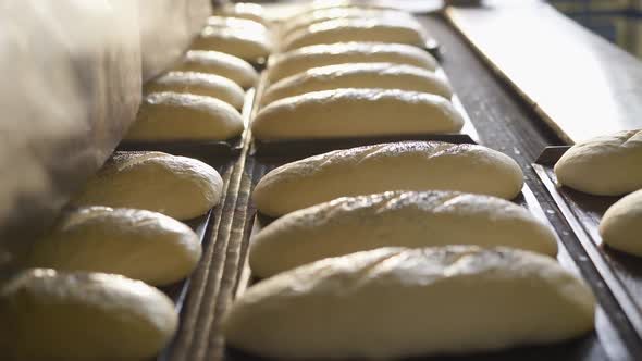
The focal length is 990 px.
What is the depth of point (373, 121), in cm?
114.5
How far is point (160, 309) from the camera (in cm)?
78.0
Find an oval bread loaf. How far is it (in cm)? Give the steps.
Pixel: (395, 228)
Edge pixels: (254, 237), (545, 224)
Apparent size = sqrt((545 - 254)**2 + (237 - 224)**2) = 291 px
True size ~ 25.5 cm
Depth = focal length * true size / apparent size = 990 * 25.5 / 291 = 86.8 cm
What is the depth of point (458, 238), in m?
0.86
